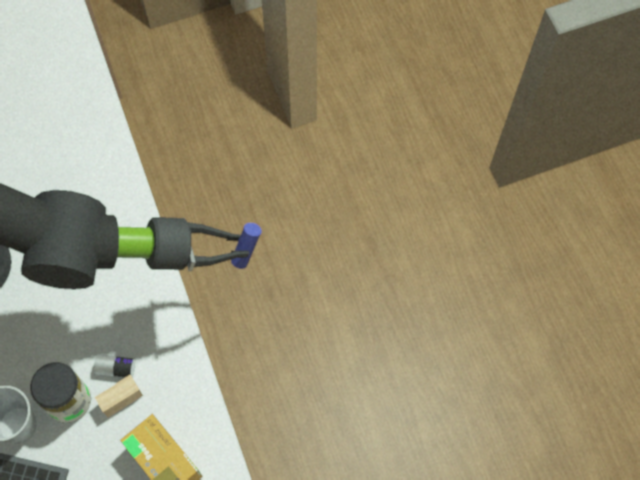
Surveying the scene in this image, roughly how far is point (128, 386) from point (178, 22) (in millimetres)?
1664

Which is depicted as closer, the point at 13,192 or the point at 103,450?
the point at 13,192

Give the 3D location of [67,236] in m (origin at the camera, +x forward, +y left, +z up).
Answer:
(1.419, 0.350, 0.005)

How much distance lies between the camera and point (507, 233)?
9.184 ft

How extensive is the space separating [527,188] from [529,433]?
0.69m

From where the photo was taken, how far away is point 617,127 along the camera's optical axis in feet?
9.07

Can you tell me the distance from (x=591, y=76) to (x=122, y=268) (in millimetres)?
1241

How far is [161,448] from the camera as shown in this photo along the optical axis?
1588 mm

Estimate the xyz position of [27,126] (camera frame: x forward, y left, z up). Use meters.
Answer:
(1.873, 0.536, 0.208)

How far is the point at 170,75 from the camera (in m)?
2.98

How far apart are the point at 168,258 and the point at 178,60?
161.6cm

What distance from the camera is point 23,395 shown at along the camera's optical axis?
5.221ft

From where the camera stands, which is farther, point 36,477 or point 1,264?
point 1,264

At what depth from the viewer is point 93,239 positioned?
56.92 inches

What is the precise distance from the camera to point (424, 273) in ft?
9.04

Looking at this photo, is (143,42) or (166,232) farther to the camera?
(143,42)

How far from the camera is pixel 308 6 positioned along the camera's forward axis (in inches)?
94.53
